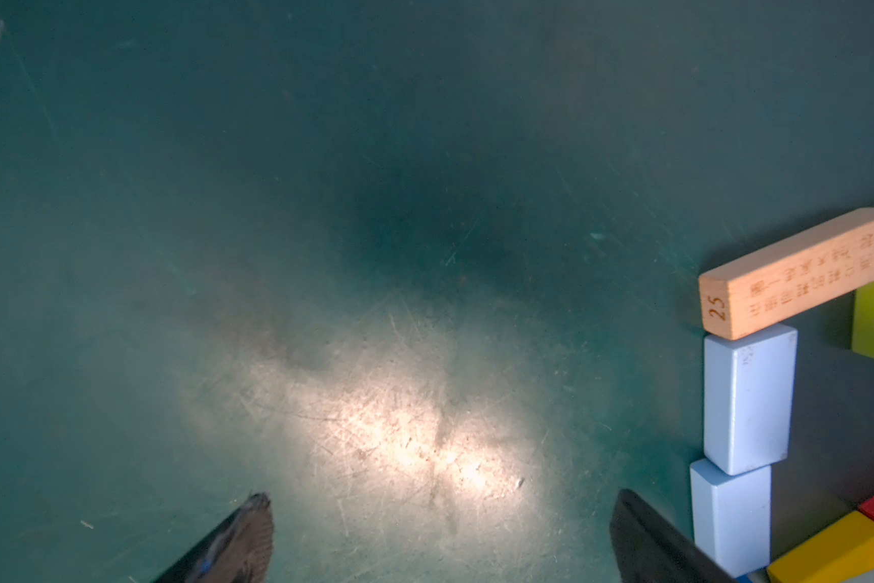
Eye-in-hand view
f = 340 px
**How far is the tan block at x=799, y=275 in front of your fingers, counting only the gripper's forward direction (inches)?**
2.2 in.

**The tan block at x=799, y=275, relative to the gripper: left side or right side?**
Right.

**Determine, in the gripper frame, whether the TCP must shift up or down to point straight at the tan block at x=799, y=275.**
Up.

